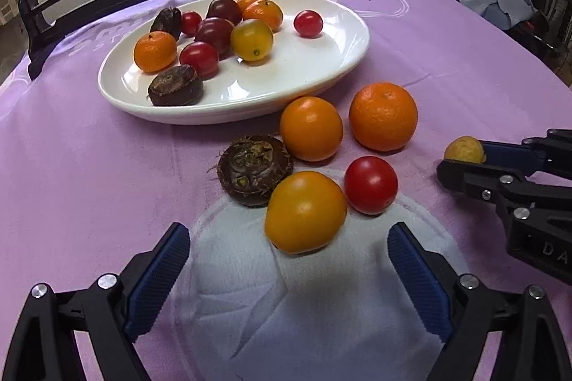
Question: How far from the camera would you say the small yellow-green fruit is? Report lengths in metres. Leave out the unit.
Answer: 0.133

Question: Measure the straight-line distance from the yellow-orange tomato at pixel column 305, row 211 to the orange tomato at pixel column 312, row 128. Report lengths in metres. Leave out the unit.
Answer: 0.052

Question: What gripper opening do I need for the orange tomato at pixel column 312, row 128? Report lengths in metres. Leave out the unit.
Answer: 0.036

Question: Width of the yellow-orange tomato at pixel column 305, row 211 please. Report lengths in metres. Leave out the unit.
Answer: 0.035

Question: Length of the straight line joining the small yellow-green fruit at pixel column 463, row 149 and the red tomato at pixel column 371, row 184? Report lengths in metres. Leave out the unit.
Answer: 0.063

